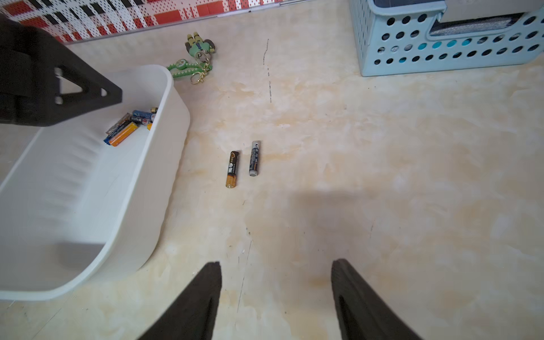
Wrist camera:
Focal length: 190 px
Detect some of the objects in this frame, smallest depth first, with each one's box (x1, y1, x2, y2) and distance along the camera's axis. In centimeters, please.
1. light blue plastic basket: [350, 0, 544, 76]; 21.4 cm
2. battery: [226, 151, 239, 188]; 22.4 cm
3. battery: [249, 141, 260, 177]; 22.5 cm
4. white plastic bin: [0, 65, 190, 300]; 25.0 cm
5. battery: [109, 122, 138, 146]; 29.1 cm
6. battery: [132, 110, 156, 122]; 30.0 cm
7. green keychain: [167, 32, 215, 84]; 34.0 cm

